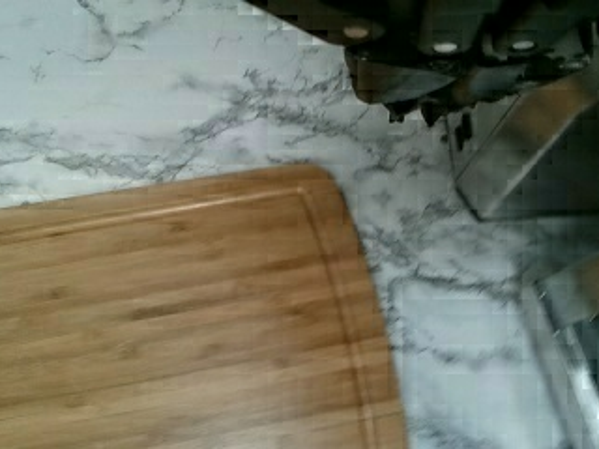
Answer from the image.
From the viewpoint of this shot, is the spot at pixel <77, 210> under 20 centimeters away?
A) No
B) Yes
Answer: A
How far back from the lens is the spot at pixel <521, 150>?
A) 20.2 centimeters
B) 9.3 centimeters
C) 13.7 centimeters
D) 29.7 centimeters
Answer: D
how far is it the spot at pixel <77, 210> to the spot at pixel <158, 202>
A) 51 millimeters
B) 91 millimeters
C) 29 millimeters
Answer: A
